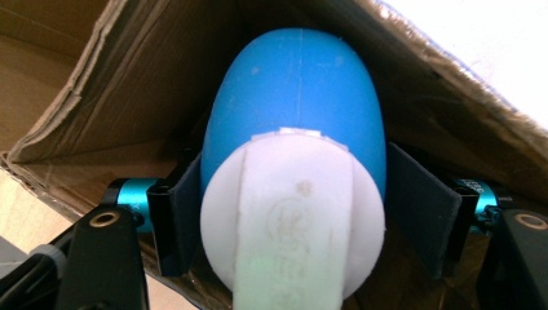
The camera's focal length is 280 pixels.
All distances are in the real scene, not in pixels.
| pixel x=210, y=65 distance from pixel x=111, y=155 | 87 mm |
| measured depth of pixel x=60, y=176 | 91 mm |
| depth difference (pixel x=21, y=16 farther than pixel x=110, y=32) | 84 mm |
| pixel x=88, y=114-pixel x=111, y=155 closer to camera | Pixel x=88, y=114 |
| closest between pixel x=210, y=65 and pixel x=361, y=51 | Pixel x=361, y=51 |
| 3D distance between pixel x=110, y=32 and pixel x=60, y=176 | 49 mm |
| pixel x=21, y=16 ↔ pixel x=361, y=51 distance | 198 mm |
